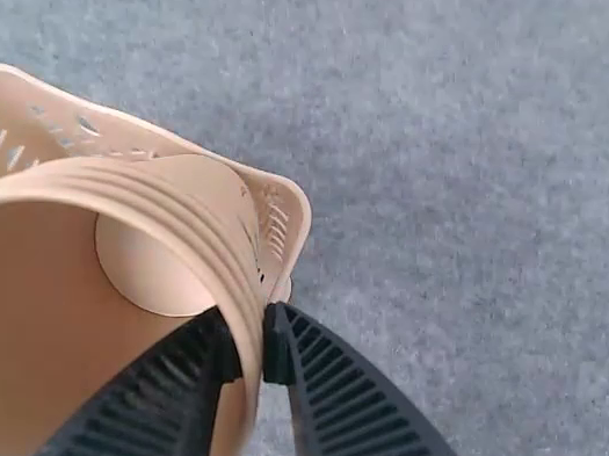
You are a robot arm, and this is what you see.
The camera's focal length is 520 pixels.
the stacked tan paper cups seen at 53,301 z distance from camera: 17.0 cm
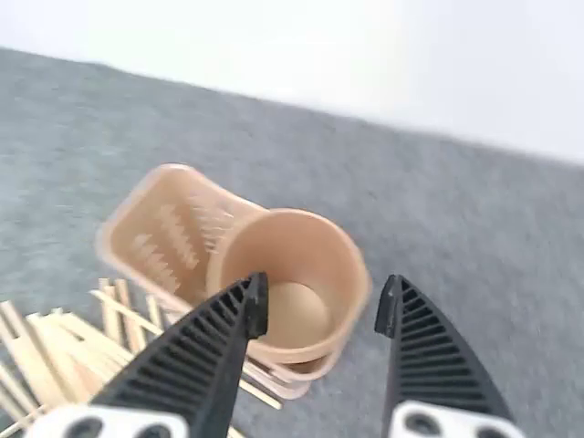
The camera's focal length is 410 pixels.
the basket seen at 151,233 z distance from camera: 27.3 cm
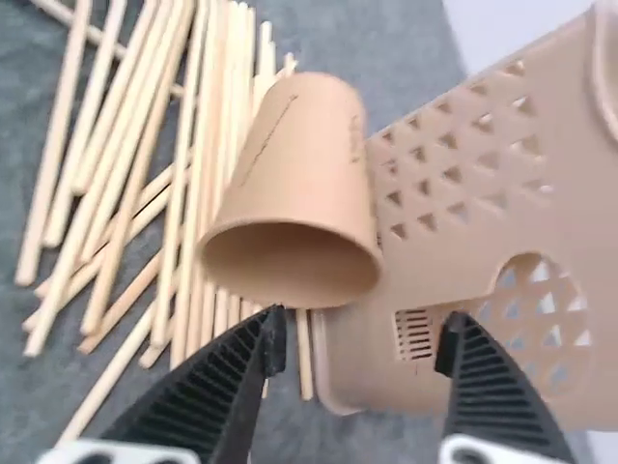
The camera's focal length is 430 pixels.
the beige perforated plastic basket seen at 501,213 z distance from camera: 16.1 cm
